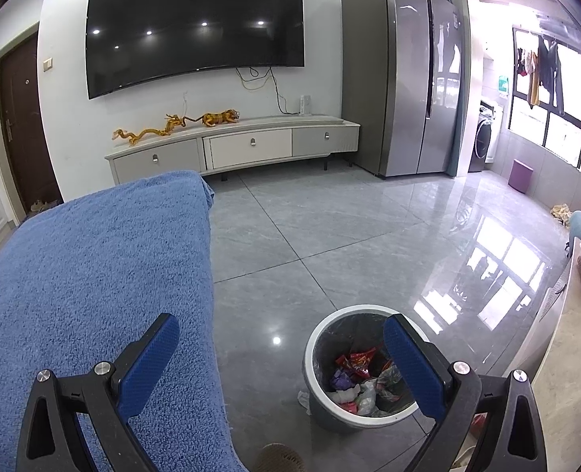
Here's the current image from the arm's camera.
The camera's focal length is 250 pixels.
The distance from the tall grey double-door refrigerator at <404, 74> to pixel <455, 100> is 0.8 m.
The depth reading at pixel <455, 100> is 1.6 m.
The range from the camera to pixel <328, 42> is 1.5 m.
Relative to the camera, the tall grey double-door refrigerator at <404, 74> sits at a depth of 1.3 m.
